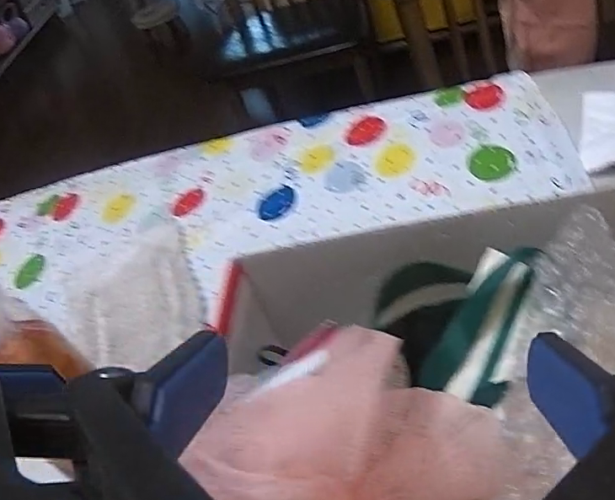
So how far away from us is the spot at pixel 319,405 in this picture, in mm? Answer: Around 208 mm
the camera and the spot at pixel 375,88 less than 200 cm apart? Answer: Yes
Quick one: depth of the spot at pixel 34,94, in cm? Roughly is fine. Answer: Around 317 cm
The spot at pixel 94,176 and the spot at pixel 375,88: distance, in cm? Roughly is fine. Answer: Around 102 cm
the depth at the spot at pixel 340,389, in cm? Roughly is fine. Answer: Around 21 cm
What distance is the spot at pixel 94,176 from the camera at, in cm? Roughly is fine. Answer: Around 73 cm
